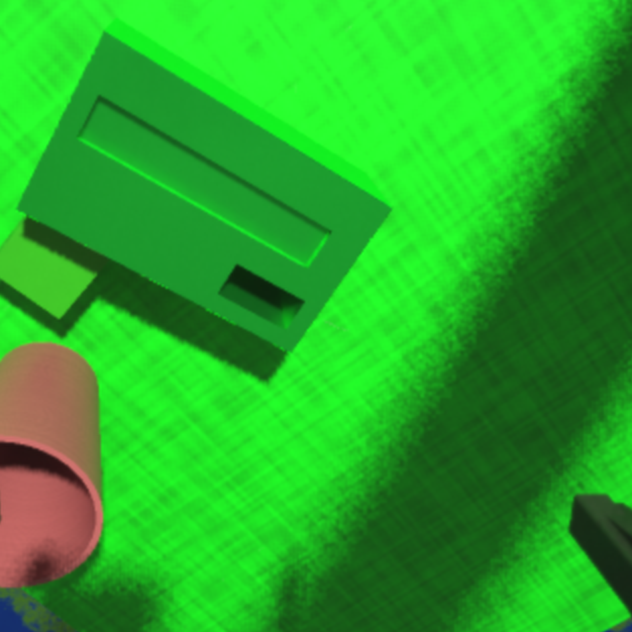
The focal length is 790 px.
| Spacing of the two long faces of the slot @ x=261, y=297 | 0.7 in |
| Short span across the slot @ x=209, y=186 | 0.8 in |
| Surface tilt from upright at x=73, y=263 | 90 degrees |
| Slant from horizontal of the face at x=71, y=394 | 83 degrees |
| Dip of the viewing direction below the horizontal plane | 64 degrees |
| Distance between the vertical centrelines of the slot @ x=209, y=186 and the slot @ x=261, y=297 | 2.2 in |
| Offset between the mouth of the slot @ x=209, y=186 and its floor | 0.2 in |
